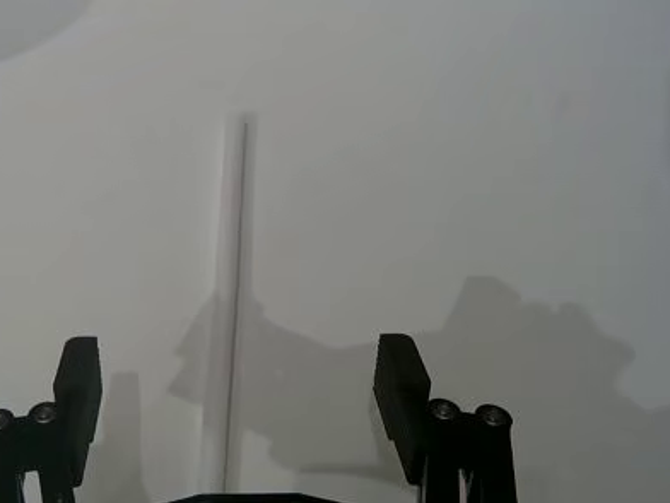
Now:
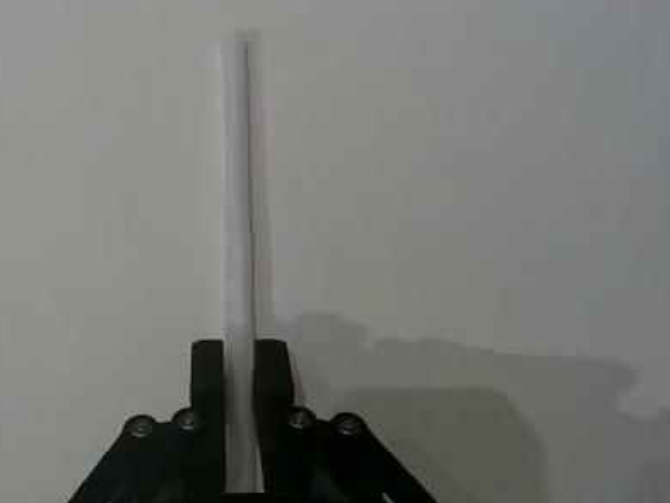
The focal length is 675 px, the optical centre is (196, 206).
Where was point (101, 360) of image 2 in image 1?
[117, 401]
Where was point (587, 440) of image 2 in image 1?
[534, 493]
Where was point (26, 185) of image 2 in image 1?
[56, 242]
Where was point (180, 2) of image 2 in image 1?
[197, 88]
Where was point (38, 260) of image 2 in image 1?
[64, 310]
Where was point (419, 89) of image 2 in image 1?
[401, 178]
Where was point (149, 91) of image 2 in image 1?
[167, 165]
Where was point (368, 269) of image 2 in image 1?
[352, 334]
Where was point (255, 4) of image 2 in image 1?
[262, 94]
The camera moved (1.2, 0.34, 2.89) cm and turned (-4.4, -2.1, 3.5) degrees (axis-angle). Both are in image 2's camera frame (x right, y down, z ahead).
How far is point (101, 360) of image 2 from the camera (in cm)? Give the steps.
Same point in image 1: (117, 401)
Lens distortion: small
Without the rotation = (117, 401) rotated by (4.4, 2.1, -3.5) degrees = (153, 349)
Shift in x = 153 − 101 = 52 px
Pixels from centre = 153 − 196 = -43 px
Depth = (focal length × move right − pixels from centre × move ahead) / shift = (675 × 1.2 − (-43) × 2.89) / 52 = (810 − (-124.27)) / 52 = 934.27 / 52 = 18.0 cm
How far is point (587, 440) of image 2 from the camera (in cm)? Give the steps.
Same point in image 1: (534, 493)
Lens distortion: small
Without the rotation = (534, 493) rotated by (4.4, 2.1, -3.5) degrees = (571, 417)
Shift in y = 417 − 440 = -23 px
Pixels from centre = 417 − 206 = 211 px
Depth = (focal length × move down − pixels from centre × move ahead) / shift = (675 × 0.34 − 211 × 2.89) / (-23) = (229.5 − 609.79) / (-23) = -380.29 / (-23) = 16.5 cm
